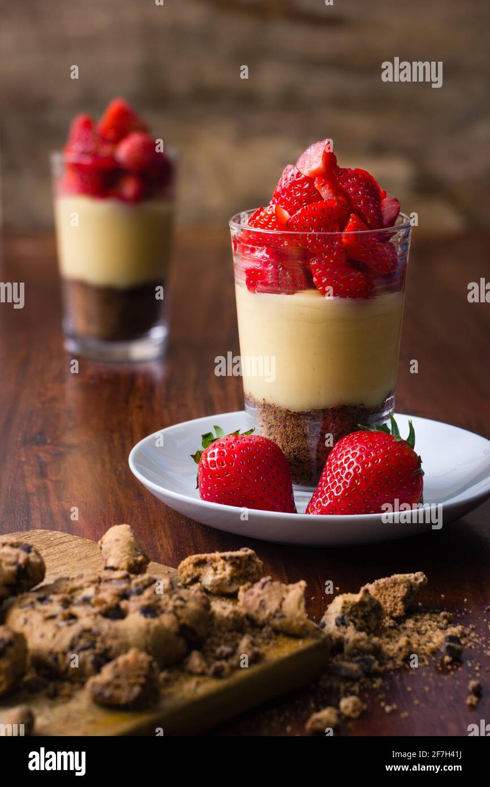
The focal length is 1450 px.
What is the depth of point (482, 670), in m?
0.450
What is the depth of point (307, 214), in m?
0.538
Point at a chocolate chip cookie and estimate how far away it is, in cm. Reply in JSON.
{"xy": [107, 621], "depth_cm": 43.3}
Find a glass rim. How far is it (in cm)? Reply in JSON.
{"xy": [382, 230], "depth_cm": 53.8}
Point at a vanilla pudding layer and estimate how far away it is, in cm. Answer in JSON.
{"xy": [320, 349], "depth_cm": 54.9}
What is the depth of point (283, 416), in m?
0.562
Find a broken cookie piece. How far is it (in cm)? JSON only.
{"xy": [221, 570], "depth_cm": 47.4}
